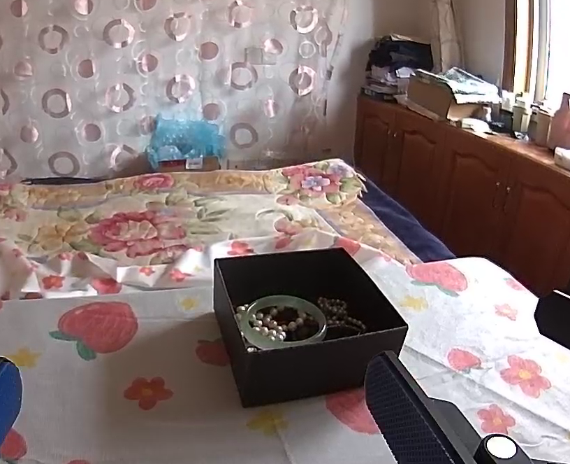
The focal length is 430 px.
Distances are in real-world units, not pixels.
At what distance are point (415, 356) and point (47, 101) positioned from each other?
2025mm

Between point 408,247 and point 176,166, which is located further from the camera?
point 176,166

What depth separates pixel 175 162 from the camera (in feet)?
6.514

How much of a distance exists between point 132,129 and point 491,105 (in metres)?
1.730

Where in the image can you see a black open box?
(310,370)

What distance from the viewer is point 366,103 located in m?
2.287

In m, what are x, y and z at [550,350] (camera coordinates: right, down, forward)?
(0.285, 0.118, 0.376)

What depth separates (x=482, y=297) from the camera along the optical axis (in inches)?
18.07

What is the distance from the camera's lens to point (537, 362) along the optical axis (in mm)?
362

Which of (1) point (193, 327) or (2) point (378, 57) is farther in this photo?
(2) point (378, 57)

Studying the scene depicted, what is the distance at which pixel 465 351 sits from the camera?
0.375 m

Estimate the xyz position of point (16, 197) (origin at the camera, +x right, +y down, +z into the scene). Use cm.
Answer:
(-86.2, -11.9, 119.6)

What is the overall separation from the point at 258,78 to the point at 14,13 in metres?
1.269

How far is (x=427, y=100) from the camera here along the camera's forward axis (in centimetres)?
184.3

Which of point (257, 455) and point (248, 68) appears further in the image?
point (248, 68)

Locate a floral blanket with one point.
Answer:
(167, 223)

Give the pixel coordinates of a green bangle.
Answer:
(282, 317)

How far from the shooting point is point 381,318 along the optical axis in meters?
0.348

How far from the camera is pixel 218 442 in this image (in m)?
0.266

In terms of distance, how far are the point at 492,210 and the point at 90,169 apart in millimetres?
1864
